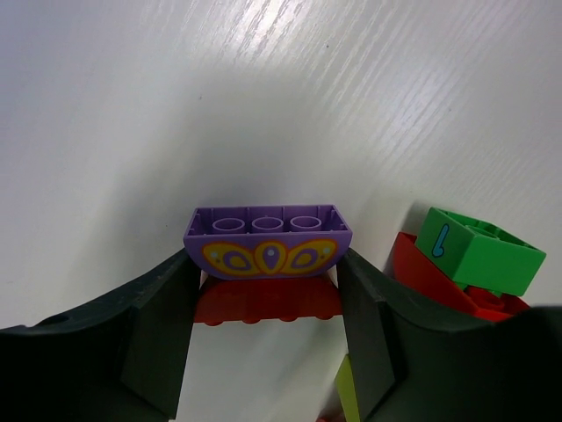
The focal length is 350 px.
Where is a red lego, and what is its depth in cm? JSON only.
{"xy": [285, 299], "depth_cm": 14.0}
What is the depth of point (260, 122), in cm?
14.3
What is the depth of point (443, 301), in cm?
12.7
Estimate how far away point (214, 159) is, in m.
0.15
